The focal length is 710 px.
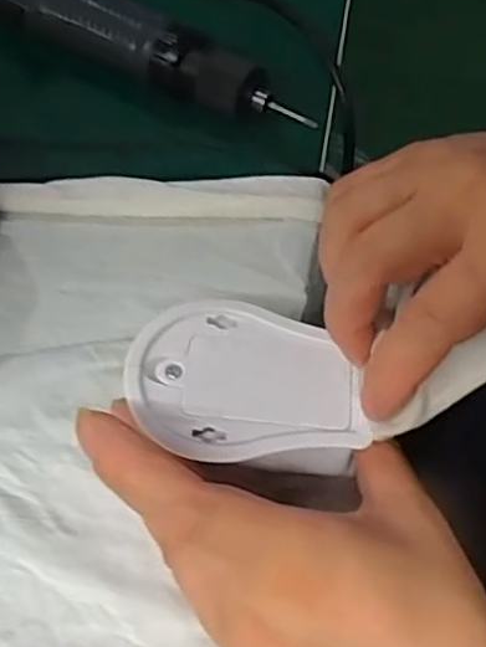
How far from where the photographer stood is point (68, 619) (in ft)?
0.880

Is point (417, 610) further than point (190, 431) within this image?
No

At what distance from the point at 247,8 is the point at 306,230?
18.1cm

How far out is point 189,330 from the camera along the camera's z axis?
26.8 cm

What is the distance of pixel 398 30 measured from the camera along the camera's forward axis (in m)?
1.634

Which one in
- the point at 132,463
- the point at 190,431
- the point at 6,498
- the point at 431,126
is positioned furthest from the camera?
the point at 431,126

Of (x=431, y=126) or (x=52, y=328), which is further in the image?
(x=431, y=126)

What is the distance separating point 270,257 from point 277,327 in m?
0.081

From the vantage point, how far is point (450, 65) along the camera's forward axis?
5.525 ft

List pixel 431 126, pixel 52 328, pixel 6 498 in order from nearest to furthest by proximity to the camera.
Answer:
pixel 6 498, pixel 52 328, pixel 431 126

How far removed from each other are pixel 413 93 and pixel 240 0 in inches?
55.63

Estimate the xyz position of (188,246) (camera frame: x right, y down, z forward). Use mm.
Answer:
(-26, -38, 348)

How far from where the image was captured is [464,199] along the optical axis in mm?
221

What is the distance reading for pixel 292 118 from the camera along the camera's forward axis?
0.365 metres

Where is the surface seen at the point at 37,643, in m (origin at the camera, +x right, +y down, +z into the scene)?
(-0.072, 0.113, 0.265)

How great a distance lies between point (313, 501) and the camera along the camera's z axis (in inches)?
10.92

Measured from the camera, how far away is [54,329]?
0.329 metres

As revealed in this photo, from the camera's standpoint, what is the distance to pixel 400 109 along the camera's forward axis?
1754mm

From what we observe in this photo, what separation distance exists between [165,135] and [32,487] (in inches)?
7.70

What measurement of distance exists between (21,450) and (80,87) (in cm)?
20.7

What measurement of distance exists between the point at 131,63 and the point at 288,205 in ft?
0.400

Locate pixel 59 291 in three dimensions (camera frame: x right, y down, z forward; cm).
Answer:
(-8.6, -1.6, 34.0)

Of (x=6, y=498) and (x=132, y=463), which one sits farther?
(x=6, y=498)
